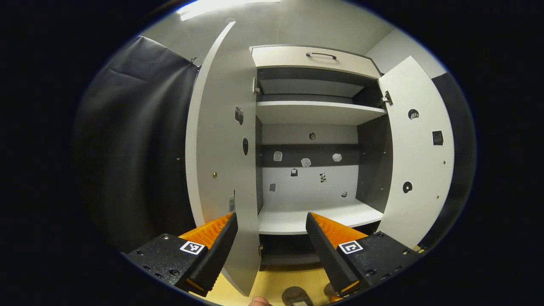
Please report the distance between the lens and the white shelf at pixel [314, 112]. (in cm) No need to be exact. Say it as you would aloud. Forty-five centimetres
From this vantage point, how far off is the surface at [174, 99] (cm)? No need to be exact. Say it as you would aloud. Fifty-five centimetres
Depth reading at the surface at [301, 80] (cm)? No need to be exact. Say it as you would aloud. Forty-eight centimetres
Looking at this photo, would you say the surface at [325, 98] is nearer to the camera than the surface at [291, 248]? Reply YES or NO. NO
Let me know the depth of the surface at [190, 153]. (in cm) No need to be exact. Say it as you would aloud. Twelve centimetres
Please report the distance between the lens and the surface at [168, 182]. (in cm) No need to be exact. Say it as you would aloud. Fifty-two centimetres
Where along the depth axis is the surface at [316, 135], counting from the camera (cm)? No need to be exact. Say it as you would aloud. Sixty centimetres
